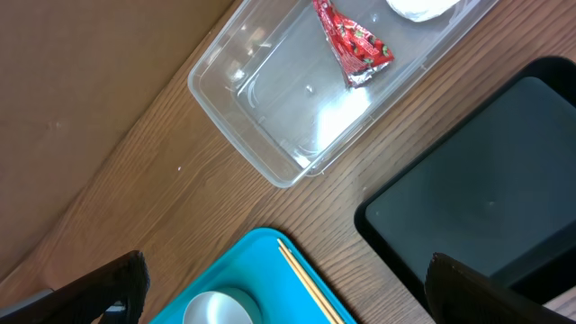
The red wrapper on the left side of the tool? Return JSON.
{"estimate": false}
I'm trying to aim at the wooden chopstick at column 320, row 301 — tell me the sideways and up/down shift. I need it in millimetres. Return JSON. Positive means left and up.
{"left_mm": -48, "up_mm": -276}
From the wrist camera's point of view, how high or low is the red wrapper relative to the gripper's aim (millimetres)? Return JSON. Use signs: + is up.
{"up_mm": 42}
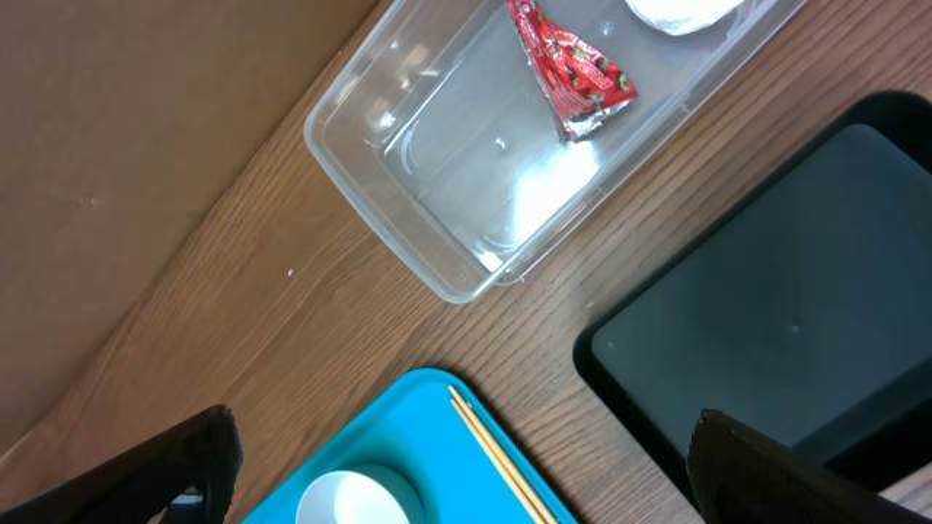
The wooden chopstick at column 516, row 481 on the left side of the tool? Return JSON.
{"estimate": false}
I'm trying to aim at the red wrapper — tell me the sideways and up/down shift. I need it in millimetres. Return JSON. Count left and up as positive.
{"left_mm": -96, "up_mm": 42}
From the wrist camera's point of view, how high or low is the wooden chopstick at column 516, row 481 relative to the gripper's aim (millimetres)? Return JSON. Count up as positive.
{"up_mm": -272}
